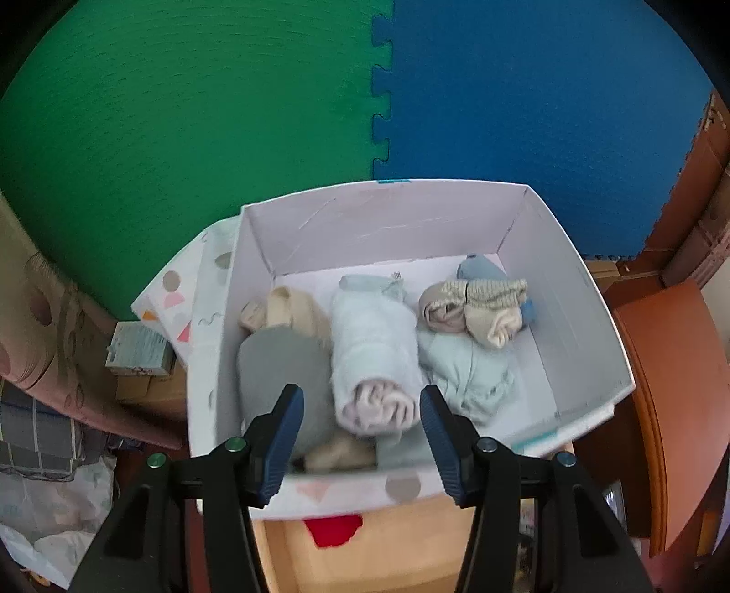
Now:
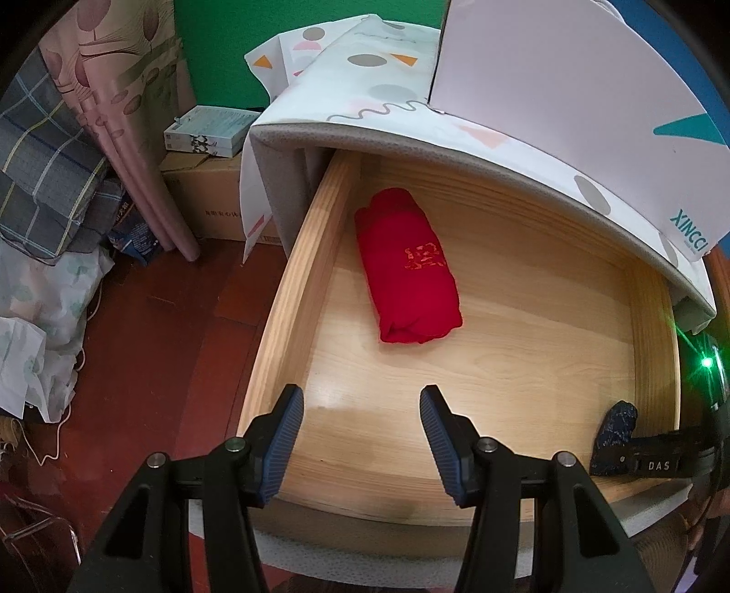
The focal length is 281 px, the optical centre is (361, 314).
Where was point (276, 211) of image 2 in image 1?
hidden
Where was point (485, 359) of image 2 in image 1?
[390, 530]
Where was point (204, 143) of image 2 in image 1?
[142, 370]
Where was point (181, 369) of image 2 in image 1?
hidden
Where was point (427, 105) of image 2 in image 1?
hidden
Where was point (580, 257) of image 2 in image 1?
hidden
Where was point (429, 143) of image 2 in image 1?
[285, 517]
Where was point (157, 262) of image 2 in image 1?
[150, 449]
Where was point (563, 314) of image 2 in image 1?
hidden
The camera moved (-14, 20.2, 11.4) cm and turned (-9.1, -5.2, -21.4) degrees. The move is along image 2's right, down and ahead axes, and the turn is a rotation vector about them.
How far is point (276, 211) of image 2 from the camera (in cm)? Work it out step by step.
Same point in image 1: hidden, so can't triangulate
Depth by eye: about 19.5 cm
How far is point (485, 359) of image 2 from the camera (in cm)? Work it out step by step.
Same point in image 1: (390, 530)
Lens distortion: too large to triangulate
Depth by eye: about 22.4 cm
